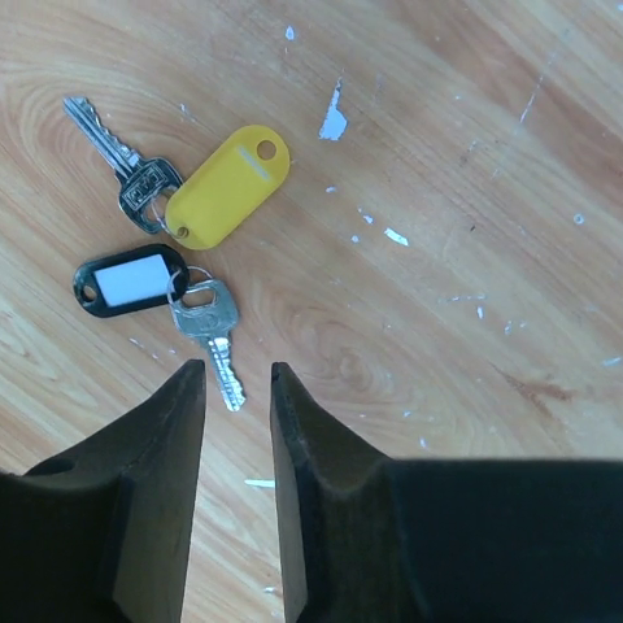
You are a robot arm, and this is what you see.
To grab the yellow-tagged key located at <249, 168> from the side while staying clear of the black key tag located at <127, 282>, approach from its left or right side, camera's view?
=> right
Which side of the yellow-tagged key located at <249, 168> needs a block so the black key tag located at <127, 282> can't slide sideways into it, right or left, from the camera's view?
=> left
